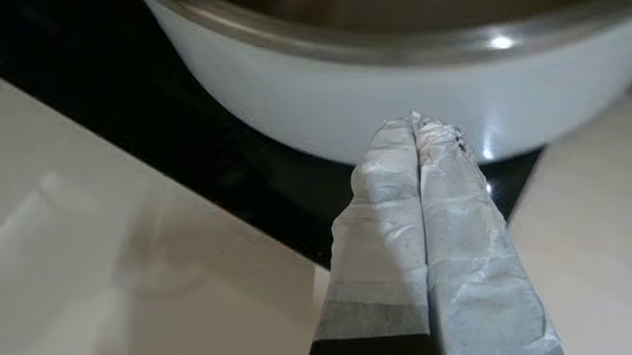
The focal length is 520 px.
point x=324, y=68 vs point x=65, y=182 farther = point x=65, y=182
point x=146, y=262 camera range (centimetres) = 28.9
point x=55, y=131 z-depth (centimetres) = 33.3
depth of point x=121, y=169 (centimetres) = 31.5
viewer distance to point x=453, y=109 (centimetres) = 21.5
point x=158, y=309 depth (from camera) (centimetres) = 27.7
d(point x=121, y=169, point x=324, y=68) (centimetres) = 16.8
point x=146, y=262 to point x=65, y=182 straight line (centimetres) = 7.4
